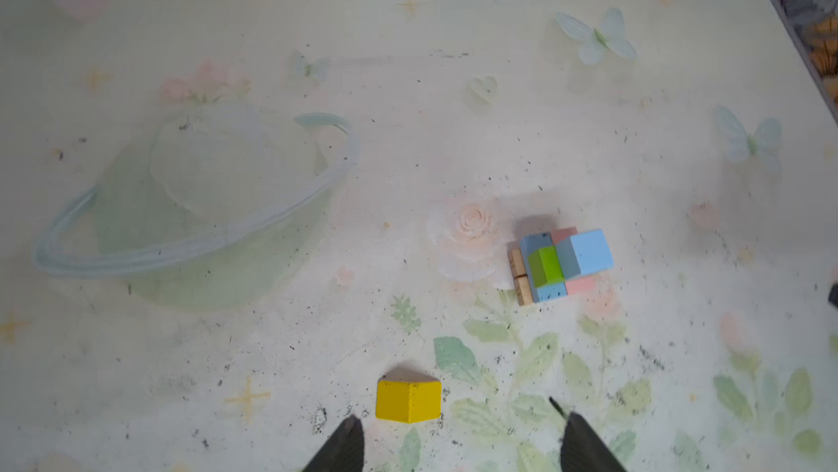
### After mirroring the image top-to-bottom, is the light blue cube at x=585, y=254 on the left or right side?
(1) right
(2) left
(1) right

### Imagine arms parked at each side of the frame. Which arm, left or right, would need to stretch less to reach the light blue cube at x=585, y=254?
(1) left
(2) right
(2) right

